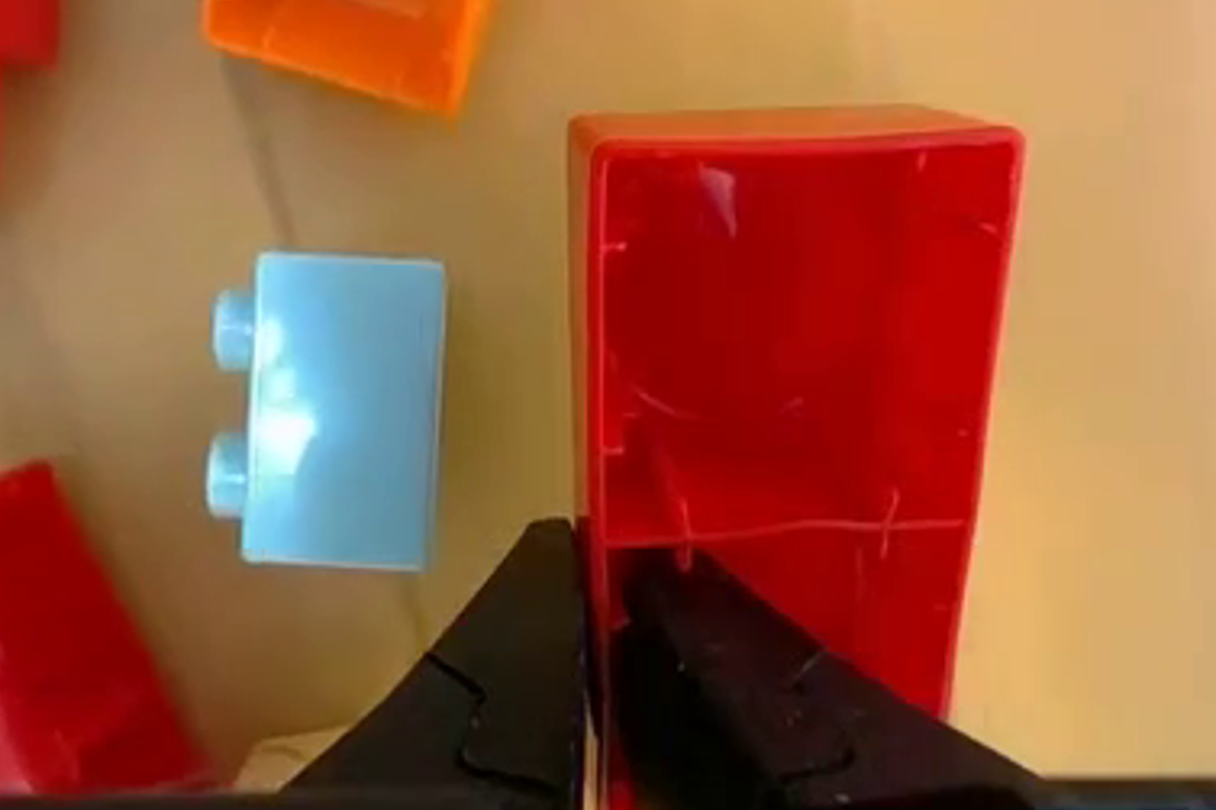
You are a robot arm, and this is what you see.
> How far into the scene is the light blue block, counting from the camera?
0.108 m
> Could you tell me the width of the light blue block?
0.019 m
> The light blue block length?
0.031 m
